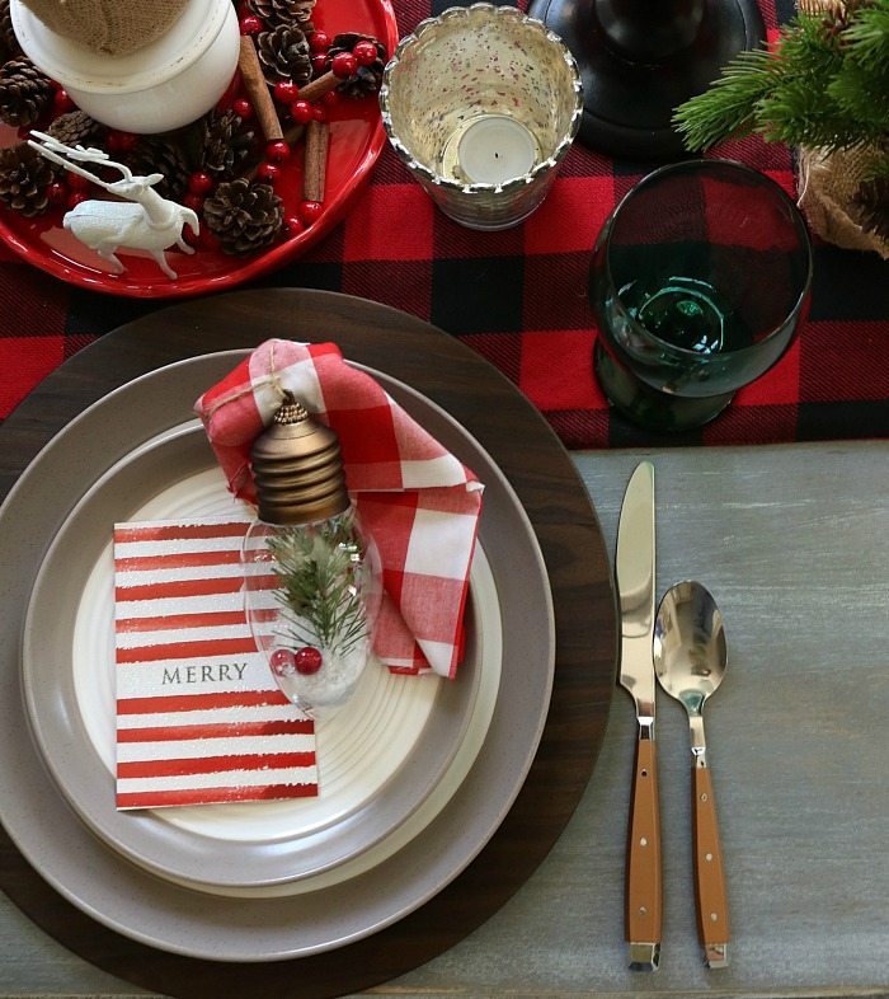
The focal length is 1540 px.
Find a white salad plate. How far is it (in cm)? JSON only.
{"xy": [349, 741], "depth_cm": 69.1}
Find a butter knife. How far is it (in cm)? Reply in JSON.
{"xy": [643, 698], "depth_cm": 70.9}
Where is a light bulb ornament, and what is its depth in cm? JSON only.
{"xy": [309, 566], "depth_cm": 68.6}
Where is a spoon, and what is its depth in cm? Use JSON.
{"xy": [692, 688], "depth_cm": 71.3}
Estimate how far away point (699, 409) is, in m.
0.738
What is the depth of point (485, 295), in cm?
76.0
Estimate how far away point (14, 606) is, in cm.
70.2
